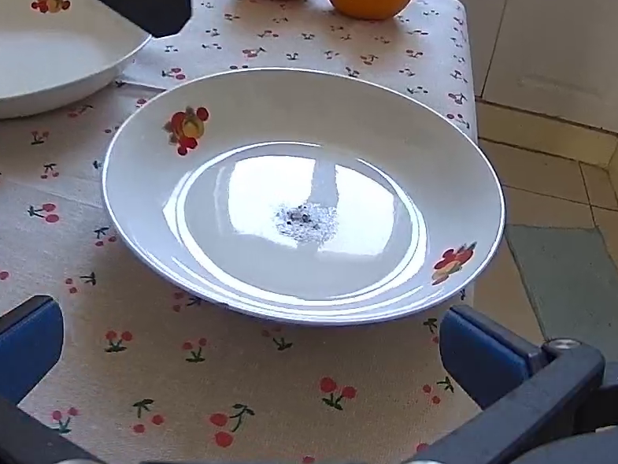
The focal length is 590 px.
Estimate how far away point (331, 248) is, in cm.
25.7
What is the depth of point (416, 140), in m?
0.30
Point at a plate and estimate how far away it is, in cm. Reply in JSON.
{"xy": [288, 195], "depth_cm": 28.5}
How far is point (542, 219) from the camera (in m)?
1.11
